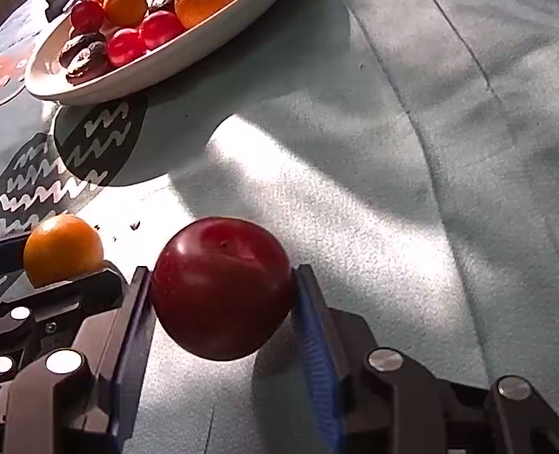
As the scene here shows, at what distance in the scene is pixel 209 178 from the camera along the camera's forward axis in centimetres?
19.8

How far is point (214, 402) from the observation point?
0.13m

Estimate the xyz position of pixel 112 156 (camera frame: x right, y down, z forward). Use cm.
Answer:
(-9.9, -4.1, 24.5)

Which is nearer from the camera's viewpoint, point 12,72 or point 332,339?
point 332,339

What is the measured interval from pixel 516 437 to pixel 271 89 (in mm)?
195

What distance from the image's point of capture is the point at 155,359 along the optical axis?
0.507ft

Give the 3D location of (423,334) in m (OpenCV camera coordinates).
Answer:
(0.042, 0.032, 0.120)

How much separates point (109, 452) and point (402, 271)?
99 millimetres

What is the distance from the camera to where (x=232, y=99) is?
22.5cm

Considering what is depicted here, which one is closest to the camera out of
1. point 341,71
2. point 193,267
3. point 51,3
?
point 193,267

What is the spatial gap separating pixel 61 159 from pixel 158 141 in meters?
0.09

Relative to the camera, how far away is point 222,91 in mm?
233

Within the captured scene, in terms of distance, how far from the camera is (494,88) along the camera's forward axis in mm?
154

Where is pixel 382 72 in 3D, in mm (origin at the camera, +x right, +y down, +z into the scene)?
(49, -70, 192)

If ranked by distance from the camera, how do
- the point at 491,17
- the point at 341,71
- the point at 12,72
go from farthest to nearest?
the point at 12,72 → the point at 341,71 → the point at 491,17

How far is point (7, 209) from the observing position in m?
0.26

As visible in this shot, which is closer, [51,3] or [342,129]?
[342,129]

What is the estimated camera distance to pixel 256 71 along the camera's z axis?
23.2 cm

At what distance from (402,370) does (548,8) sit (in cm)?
18.4

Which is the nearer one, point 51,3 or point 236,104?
point 236,104

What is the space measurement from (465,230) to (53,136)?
11.13 inches

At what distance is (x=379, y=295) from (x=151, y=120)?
17.4 cm

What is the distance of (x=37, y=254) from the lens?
0.17 m
